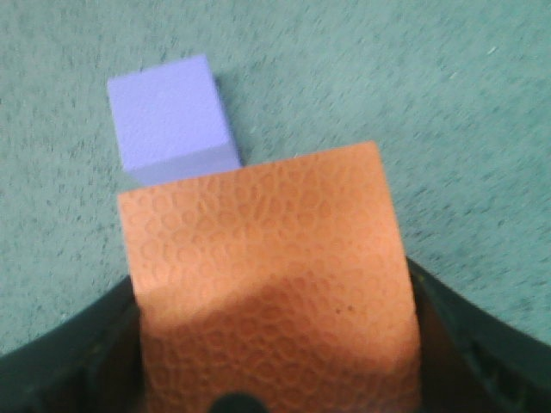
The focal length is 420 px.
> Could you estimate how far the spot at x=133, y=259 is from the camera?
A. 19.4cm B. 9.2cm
B. 9.2cm
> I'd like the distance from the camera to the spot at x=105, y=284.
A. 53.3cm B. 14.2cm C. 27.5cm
C. 27.5cm
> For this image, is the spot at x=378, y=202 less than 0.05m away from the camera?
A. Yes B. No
B. No
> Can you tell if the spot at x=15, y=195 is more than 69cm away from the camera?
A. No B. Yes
A. No
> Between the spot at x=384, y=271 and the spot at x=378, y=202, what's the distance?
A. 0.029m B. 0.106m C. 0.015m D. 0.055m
C. 0.015m
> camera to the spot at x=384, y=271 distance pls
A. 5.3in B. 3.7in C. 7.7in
B. 3.7in
